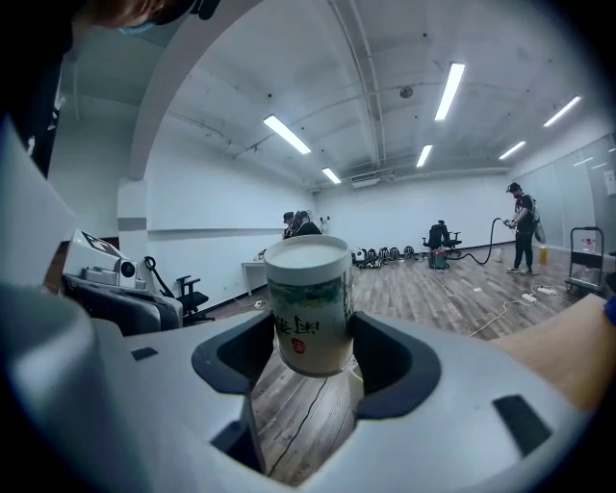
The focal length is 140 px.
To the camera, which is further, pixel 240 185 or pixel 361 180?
pixel 361 180

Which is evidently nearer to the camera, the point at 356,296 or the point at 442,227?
the point at 356,296

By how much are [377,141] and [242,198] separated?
152.90 inches

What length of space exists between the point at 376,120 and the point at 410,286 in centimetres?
354.1

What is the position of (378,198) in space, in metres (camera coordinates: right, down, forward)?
(2.548, -1.606, 5.162)

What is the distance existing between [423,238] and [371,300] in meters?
3.732

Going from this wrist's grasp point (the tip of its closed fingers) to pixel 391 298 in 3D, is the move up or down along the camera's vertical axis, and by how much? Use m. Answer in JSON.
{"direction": "down", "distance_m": 0.842}

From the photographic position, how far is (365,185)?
200.38 inches

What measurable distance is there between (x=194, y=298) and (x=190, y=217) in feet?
4.533

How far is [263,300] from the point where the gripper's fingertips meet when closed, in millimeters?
2974

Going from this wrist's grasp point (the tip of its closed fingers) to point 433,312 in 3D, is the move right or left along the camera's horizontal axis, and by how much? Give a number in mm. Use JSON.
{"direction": "right", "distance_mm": 1486}

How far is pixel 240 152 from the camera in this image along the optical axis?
270.1 cm

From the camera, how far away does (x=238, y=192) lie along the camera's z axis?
9.861 feet

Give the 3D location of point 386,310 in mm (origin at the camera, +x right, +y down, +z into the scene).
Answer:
(994, 929, 1714)

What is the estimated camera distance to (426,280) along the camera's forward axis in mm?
2339

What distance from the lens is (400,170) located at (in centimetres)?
431.5

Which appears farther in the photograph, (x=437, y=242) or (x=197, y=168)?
(x=437, y=242)

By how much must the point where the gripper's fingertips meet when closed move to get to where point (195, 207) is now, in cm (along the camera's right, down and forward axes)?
(-206.1, -65.0, 206.0)

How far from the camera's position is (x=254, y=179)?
344.4cm

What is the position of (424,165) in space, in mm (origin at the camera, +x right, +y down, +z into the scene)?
(3838, -2576, 3883)

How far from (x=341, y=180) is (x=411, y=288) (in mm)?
3918

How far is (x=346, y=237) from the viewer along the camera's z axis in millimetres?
5915

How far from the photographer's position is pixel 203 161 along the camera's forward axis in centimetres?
223.3

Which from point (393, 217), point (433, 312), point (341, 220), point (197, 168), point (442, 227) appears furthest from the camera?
point (341, 220)

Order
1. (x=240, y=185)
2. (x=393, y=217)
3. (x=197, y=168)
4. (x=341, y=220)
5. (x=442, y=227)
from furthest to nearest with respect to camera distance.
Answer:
(x=341, y=220) > (x=393, y=217) > (x=442, y=227) > (x=240, y=185) > (x=197, y=168)

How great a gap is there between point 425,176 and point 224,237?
248.15 inches

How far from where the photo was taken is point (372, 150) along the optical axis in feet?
12.028
